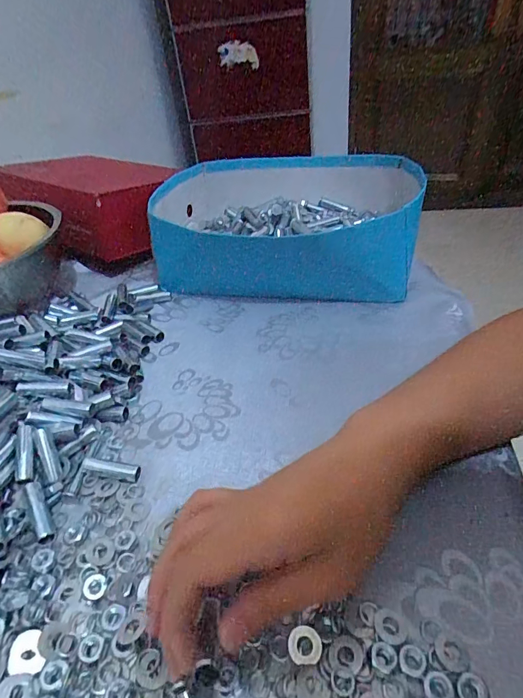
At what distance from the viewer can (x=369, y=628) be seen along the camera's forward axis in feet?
0.70

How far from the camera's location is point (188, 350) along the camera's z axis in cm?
41.1

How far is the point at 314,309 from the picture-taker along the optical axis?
0.44m

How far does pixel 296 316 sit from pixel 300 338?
0.04m

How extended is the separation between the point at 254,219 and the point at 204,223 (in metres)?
0.13

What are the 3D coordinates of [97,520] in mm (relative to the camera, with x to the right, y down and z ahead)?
(-107, 112, 275)

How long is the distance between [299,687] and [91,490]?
0.18 m

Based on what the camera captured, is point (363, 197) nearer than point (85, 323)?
No

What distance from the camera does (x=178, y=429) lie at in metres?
0.33

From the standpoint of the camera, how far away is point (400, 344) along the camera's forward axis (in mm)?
396

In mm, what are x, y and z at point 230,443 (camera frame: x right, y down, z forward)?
(-23, 71, 318)

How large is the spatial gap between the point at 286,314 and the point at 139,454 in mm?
207

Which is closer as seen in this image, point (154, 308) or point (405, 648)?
point (405, 648)

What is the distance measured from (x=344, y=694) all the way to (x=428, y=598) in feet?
0.21

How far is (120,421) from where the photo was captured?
1.125 feet

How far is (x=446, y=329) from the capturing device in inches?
15.78

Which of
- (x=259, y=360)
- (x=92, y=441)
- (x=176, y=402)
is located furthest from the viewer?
(x=259, y=360)

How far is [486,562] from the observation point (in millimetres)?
235

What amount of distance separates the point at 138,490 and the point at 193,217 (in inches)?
16.45

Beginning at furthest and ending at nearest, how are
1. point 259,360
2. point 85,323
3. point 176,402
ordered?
point 85,323 > point 259,360 > point 176,402

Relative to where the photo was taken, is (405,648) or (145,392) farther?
(145,392)

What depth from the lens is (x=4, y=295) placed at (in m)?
0.43

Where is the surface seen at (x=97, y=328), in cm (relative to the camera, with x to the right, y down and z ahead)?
(-17.1, -2.1, 44.0)
